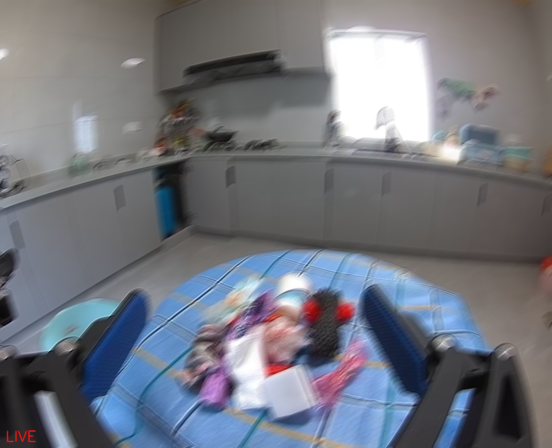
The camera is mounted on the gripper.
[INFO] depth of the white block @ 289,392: 25.6 centimetres.
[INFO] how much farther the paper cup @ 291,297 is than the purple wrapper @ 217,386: 18.1 centimetres.
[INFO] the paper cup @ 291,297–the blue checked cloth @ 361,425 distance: 25.7 centimetres.
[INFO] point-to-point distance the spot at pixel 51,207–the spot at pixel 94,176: 35.1 centimetres.
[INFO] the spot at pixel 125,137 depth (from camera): 210.0 centimetres.
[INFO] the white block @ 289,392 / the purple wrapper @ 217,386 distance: 8.8 centimetres.
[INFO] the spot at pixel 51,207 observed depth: 103.9 centimetres.
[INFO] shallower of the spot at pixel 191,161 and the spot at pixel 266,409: The spot at pixel 266,409.
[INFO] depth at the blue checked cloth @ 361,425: 23.8 centimetres.
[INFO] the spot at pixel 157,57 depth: 222.3 centimetres.
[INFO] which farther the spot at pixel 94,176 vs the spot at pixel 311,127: The spot at pixel 311,127.
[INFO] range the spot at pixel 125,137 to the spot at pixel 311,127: 180.4 centimetres.
